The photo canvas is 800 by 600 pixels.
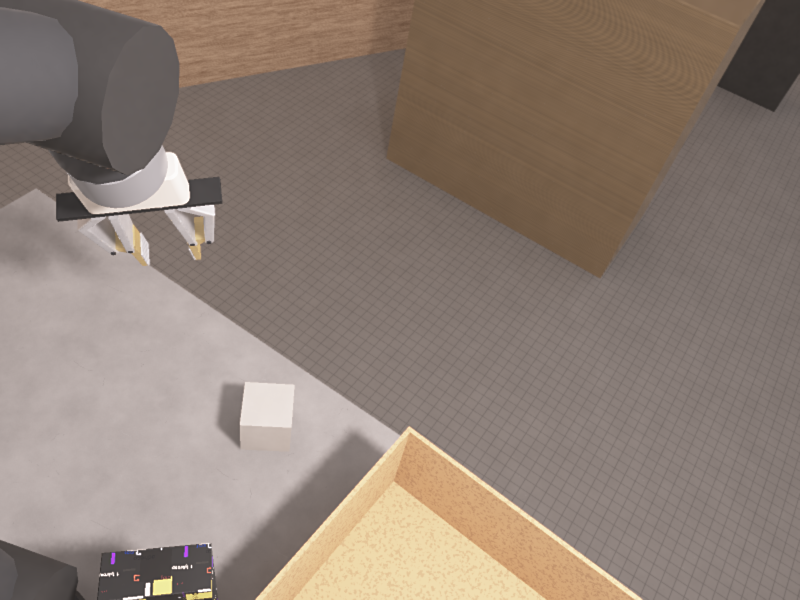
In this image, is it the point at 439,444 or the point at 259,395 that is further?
the point at 439,444

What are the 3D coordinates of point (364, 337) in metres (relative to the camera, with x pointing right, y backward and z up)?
(-0.104, -2.103, -0.110)

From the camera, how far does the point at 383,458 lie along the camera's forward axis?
731 mm

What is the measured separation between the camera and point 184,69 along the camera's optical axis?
2.672 meters

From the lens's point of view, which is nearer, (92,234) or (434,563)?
(92,234)

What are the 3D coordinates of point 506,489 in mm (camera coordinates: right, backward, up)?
(276, -1862, -491)

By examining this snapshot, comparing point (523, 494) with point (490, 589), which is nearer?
point (490, 589)

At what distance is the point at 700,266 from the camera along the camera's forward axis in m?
2.531

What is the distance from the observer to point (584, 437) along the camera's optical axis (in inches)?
78.77

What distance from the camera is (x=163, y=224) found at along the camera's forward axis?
2.263m

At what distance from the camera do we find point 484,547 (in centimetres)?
80.1

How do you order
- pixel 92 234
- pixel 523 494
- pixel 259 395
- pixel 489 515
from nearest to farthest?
1. pixel 92 234
2. pixel 489 515
3. pixel 259 395
4. pixel 523 494

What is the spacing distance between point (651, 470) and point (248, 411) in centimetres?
147.9

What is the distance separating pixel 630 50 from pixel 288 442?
5.029 feet

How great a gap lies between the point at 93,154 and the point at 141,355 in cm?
52.5

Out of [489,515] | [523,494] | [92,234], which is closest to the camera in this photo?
[92,234]

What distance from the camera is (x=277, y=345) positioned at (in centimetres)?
203.7

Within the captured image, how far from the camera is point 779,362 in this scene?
2.297 metres

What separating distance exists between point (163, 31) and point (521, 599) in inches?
25.85

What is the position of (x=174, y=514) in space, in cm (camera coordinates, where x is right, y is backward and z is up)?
(-24.6, -78.2, -23.4)

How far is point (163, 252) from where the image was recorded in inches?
86.23

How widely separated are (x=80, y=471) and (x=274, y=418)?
220 mm

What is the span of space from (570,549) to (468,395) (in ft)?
4.366
